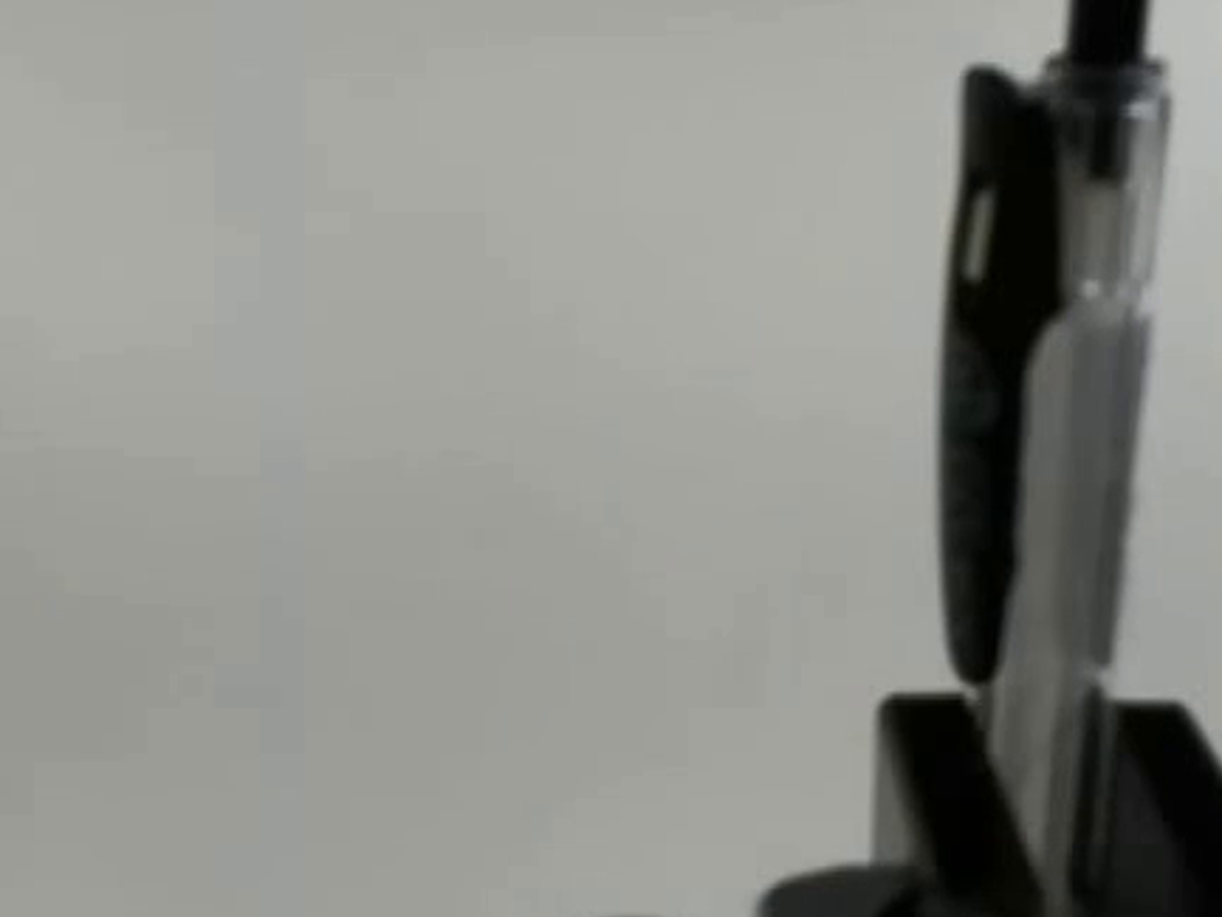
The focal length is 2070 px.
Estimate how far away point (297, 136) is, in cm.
38.7
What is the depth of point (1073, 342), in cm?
15.6
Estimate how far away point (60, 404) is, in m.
0.373
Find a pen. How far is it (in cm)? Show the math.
Position in the image: (1062, 167)
Edge pixels: (941, 385), (1138, 403)
Apparent size = √((1138 − 941)² + (403 − 385)²) = 198 px
Actual size ≈ 1.6 cm
Depth = focal length × actual size / apparent size = 2070 × 1.6 / 198 = 16.7 cm
